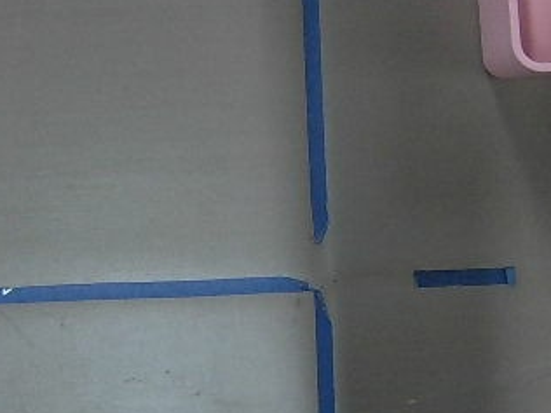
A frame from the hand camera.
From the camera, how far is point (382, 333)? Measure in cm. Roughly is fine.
49 centimeters.
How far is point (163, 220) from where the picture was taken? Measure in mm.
494 millimeters.
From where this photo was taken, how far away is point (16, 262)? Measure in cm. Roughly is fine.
50 centimeters.
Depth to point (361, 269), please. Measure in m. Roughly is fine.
0.49 meters.
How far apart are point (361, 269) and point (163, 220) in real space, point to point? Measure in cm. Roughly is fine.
12 centimeters.
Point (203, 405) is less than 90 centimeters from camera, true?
Yes.
